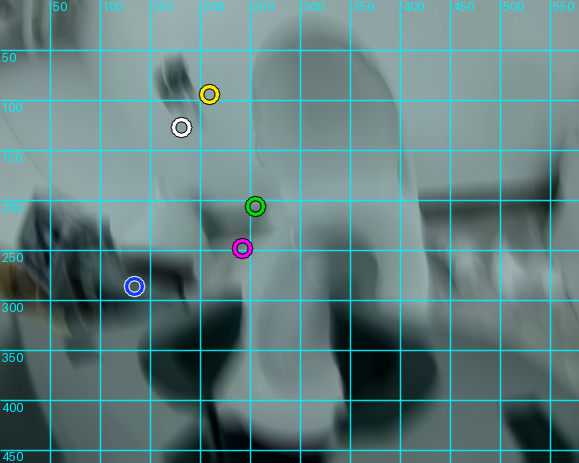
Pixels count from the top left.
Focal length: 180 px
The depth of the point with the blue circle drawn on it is 11.9 cm.
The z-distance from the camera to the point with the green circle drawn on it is 113.2 cm.
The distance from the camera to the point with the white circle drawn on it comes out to 86.8 cm.
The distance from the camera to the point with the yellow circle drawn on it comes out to 67.0 cm.
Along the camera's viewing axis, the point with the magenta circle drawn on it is 116.7 cm out.
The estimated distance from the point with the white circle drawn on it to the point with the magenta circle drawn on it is 85.0 cm.
